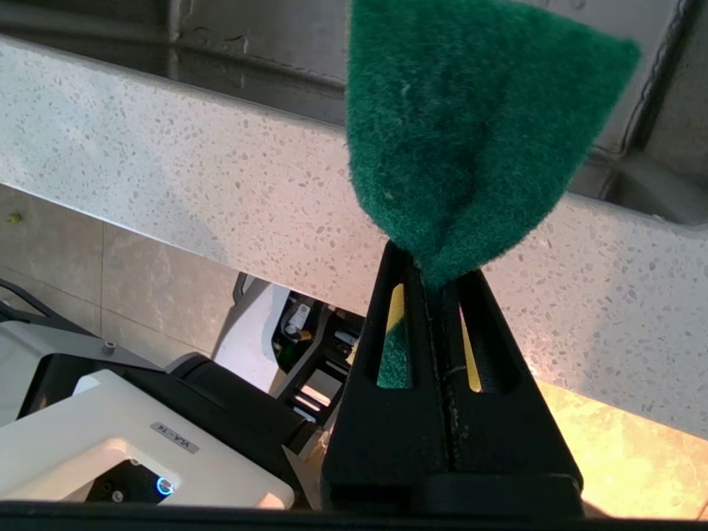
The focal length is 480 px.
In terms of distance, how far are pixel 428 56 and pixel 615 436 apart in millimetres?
1361

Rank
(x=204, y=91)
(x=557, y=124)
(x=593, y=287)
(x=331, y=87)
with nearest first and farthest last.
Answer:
(x=557, y=124) → (x=593, y=287) → (x=204, y=91) → (x=331, y=87)

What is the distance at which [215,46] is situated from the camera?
0.510 m

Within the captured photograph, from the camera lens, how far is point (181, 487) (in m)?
0.336

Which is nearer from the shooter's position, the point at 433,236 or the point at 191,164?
the point at 433,236

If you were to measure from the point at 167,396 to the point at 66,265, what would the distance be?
153.3 cm

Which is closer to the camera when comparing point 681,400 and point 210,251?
point 681,400

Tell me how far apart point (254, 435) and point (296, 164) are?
25.8 cm

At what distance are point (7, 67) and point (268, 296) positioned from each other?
0.802m

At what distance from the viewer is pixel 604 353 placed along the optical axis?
249mm

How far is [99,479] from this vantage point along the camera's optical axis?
1.396ft

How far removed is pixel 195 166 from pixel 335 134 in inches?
3.82

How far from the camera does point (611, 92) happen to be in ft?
0.296

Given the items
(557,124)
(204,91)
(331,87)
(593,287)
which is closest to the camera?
(557,124)

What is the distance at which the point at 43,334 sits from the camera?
0.419 meters

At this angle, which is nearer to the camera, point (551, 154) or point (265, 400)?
point (551, 154)

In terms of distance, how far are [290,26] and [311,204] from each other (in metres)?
0.293

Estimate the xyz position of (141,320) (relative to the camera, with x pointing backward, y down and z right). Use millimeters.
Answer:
(-1640, 185, -715)

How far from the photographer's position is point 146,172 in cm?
31.8

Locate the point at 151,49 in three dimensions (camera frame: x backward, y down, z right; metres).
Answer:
(-0.473, -0.211, -0.197)

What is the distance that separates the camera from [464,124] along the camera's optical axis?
0.320ft

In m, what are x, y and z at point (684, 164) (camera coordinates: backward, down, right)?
(-0.281, -0.063, 0.205)

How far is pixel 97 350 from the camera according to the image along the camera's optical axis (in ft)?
1.431
